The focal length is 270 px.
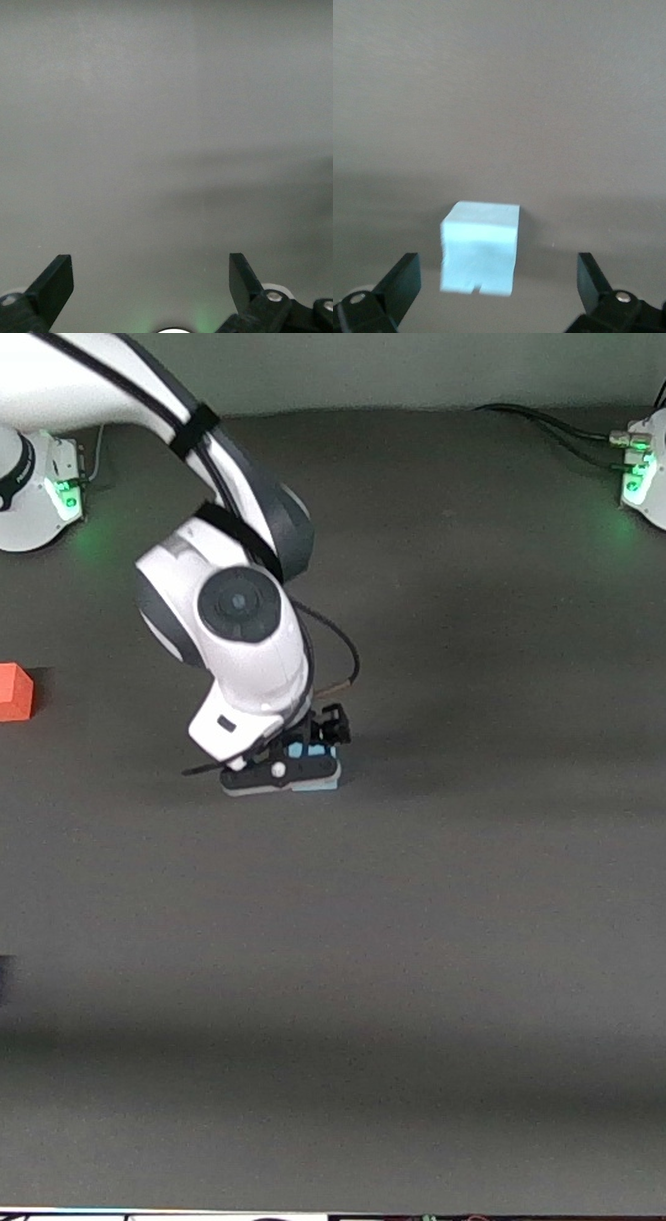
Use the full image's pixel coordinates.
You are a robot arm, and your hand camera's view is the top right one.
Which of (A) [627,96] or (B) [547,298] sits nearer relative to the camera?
(A) [627,96]

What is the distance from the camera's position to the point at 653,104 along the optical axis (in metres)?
0.250

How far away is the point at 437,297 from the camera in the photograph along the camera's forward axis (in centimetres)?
29.4

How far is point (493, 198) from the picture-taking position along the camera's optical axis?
273 millimetres

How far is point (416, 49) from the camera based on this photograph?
0.257 metres

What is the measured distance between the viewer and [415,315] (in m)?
0.298

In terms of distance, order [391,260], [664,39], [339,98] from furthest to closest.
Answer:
[391,260] → [339,98] → [664,39]

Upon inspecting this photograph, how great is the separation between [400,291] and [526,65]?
211mm

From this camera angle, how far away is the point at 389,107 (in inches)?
10.47

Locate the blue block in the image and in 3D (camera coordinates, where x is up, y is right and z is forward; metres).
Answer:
(480,248), at (-0.067, -0.015, 0.218)

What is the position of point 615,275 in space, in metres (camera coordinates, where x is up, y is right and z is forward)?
(-0.116, 0.123, 0.278)

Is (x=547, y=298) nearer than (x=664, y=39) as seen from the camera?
No

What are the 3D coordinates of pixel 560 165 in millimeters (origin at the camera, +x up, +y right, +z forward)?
(1, 61, 264)

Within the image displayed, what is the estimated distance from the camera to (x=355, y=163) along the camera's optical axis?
0.277 m

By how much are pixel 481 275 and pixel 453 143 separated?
0.411 ft

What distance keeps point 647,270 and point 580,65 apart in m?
0.222

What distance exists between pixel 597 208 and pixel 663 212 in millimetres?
68

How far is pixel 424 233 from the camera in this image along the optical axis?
11.16 inches
